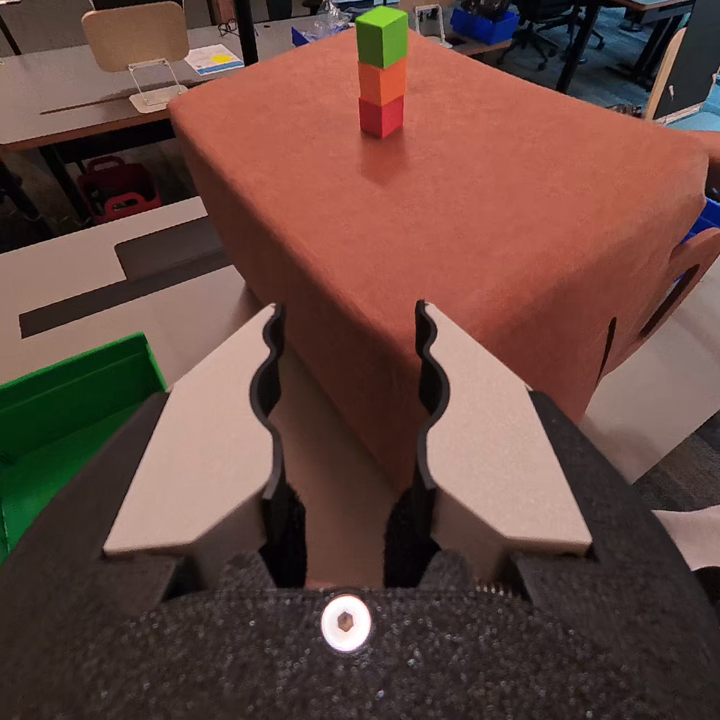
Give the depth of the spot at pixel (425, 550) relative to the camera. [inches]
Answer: 15.1 in
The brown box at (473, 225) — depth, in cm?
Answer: 25.0 cm
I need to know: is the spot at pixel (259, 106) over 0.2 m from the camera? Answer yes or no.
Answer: yes
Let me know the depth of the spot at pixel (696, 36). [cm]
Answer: 105.4 cm
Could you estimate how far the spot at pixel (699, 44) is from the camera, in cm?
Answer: 107.4 cm
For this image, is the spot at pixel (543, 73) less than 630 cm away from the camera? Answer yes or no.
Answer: yes
